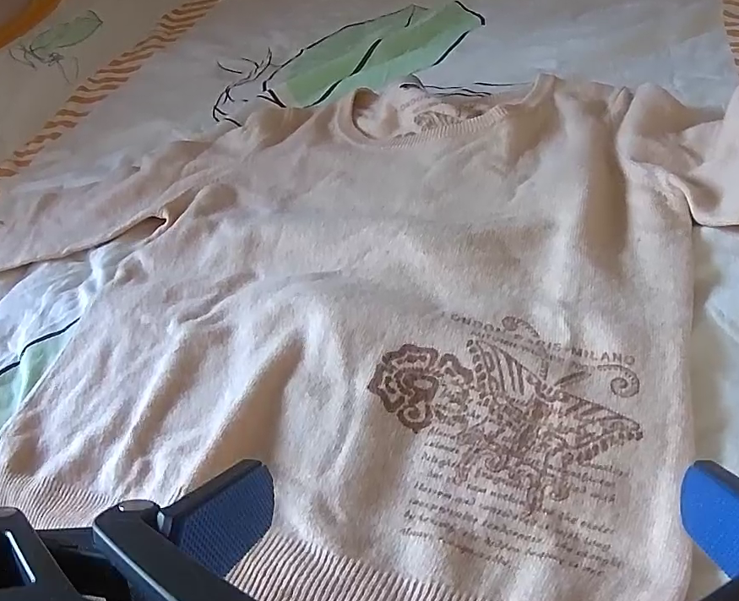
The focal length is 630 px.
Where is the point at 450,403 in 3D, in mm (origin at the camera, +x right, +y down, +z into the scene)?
(35, 45, 273)

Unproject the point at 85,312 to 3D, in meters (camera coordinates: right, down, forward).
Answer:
(-0.194, 0.007, 0.398)

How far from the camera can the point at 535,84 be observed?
46.4cm

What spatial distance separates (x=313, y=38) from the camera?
73.0cm

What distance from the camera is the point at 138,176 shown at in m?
0.533

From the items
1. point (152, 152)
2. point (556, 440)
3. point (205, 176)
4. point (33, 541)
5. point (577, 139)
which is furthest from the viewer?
point (152, 152)

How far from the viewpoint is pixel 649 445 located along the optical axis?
9.11 inches

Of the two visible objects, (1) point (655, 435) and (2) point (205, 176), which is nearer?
(1) point (655, 435)

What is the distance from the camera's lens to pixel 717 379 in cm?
24.7

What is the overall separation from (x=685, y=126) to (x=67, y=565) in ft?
1.433

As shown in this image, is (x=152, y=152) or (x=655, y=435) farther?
(x=152, y=152)

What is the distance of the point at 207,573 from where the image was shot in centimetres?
7.4

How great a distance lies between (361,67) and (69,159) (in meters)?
0.338

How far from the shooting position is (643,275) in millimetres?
300

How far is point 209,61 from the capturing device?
2.468 feet

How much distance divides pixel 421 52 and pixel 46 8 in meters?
0.887

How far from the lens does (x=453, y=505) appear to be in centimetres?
23.7

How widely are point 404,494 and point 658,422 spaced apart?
0.360 ft

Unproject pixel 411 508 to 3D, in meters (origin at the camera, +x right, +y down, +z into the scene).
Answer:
(0.015, 0.082, 0.241)

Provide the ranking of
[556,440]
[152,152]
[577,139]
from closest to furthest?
[556,440], [577,139], [152,152]

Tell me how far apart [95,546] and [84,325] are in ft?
1.105

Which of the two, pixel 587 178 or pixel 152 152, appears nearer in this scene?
pixel 587 178

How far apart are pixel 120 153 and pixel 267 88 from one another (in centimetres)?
16.9
